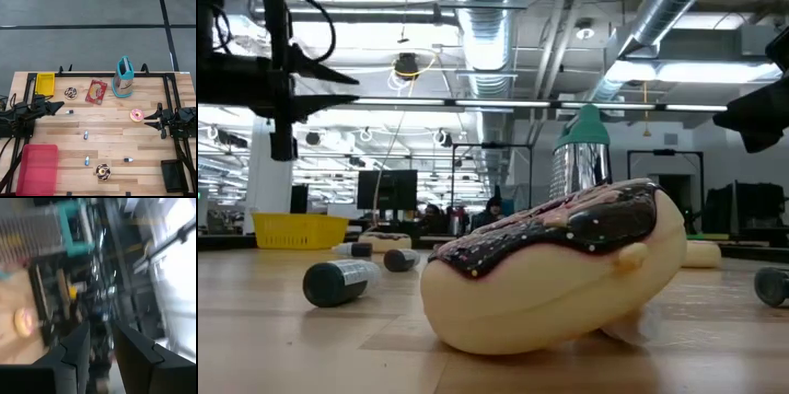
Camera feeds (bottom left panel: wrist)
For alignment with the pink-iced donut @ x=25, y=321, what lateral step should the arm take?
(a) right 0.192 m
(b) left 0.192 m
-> (b) left 0.192 m
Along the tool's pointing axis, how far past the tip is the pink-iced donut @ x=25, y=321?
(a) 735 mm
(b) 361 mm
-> (b) 361 mm
